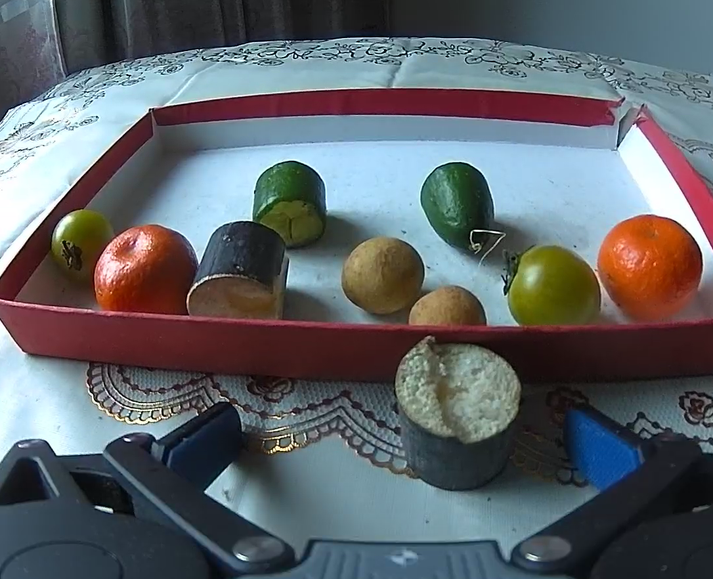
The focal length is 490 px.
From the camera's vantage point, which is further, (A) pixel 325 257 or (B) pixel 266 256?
(A) pixel 325 257

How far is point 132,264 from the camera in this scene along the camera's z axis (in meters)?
0.173

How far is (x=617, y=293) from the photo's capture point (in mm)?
171

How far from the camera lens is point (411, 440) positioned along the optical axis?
0.424 ft

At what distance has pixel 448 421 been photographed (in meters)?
0.123

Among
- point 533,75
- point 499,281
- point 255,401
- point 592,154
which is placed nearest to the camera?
point 255,401

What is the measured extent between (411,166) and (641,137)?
0.147 meters

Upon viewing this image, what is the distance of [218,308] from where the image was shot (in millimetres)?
166

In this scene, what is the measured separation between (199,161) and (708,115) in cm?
44.8

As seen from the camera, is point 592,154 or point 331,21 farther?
point 331,21

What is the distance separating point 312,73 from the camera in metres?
0.419

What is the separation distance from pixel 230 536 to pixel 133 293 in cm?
12.7

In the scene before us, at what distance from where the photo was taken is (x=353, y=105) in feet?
0.957

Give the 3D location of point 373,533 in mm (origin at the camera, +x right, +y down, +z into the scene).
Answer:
(4, 71, 130)

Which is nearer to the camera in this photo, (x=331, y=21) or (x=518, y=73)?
(x=518, y=73)

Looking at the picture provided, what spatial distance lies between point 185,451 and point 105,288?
0.092 metres

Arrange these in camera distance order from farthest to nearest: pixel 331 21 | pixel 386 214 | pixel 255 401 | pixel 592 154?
pixel 331 21
pixel 592 154
pixel 386 214
pixel 255 401

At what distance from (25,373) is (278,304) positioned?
4.94 inches

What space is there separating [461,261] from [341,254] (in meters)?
0.054

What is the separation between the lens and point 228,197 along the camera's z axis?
0.868ft

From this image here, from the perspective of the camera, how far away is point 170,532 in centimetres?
6.4

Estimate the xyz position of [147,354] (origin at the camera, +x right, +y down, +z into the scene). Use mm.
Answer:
(-78, 24, 169)

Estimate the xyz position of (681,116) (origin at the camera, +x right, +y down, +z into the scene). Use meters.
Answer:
(0.287, -0.157, 0.348)
